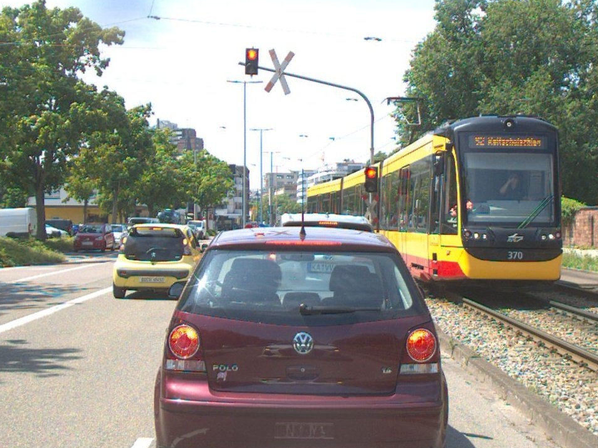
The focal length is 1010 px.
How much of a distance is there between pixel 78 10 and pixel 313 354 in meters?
47.8

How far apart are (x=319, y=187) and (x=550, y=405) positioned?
136 feet

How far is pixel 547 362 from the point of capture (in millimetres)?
11521

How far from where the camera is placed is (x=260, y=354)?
516cm

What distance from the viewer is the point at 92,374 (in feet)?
33.0

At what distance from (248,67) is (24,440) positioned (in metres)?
23.3

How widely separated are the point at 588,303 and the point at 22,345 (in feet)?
38.3

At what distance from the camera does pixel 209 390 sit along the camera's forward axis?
5178 millimetres

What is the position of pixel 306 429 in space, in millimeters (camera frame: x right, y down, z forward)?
(36, 975, 5005)

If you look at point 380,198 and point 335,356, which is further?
point 380,198

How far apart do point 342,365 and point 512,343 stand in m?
8.51

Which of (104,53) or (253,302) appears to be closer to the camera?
(253,302)

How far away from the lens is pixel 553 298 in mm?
20911

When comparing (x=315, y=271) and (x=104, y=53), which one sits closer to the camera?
(x=315, y=271)

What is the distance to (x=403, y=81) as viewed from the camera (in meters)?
75.3

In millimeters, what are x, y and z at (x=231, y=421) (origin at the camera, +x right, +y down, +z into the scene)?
(-348, 960, 5140)

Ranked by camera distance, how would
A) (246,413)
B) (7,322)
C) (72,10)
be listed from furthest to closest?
(72,10)
(7,322)
(246,413)

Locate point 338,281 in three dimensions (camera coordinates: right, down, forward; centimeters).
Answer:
(23, 31, 573)

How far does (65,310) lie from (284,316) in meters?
12.6

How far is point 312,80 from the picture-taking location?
3007 centimetres

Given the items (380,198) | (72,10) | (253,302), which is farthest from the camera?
(72,10)

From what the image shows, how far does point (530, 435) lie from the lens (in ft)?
25.1

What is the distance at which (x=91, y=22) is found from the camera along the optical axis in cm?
5202
